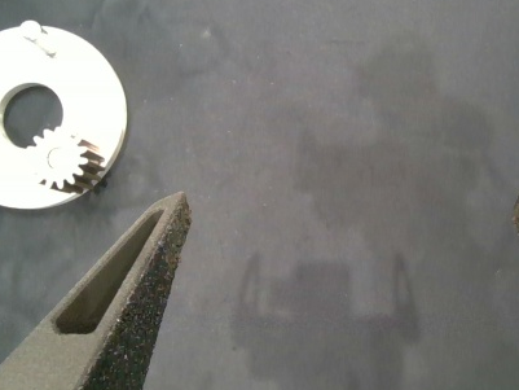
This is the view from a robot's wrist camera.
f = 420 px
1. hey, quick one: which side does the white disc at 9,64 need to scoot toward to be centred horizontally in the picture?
Right
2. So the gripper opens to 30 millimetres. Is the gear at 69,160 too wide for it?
Yes
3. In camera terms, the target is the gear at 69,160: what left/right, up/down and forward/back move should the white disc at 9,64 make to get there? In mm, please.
Right by 57 millimetres, down by 75 millimetres, back by 21 millimetres
